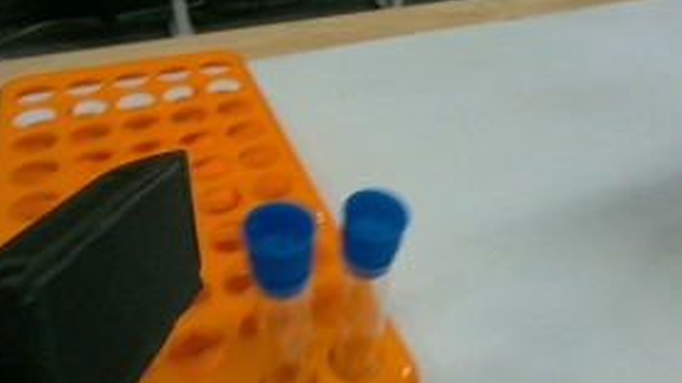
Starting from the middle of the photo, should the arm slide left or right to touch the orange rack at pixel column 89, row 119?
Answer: Left.
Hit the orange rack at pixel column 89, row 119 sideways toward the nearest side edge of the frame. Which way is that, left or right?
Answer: Left.
